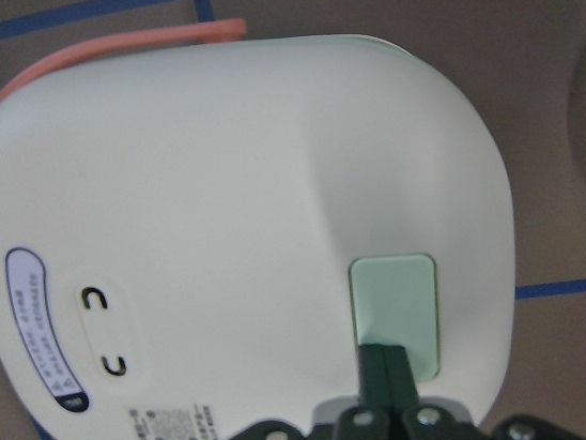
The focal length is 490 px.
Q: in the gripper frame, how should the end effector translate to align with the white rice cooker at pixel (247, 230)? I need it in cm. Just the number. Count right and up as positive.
(-4.0, +5.1)

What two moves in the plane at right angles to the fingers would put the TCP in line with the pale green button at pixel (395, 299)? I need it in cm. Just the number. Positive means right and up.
(+0.3, +2.9)

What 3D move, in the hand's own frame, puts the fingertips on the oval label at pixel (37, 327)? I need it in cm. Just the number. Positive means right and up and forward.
(-11.3, +1.6, +0.4)

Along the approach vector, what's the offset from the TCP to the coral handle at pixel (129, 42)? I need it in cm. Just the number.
2.6

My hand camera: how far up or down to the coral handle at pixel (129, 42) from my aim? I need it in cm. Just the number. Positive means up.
+11.2

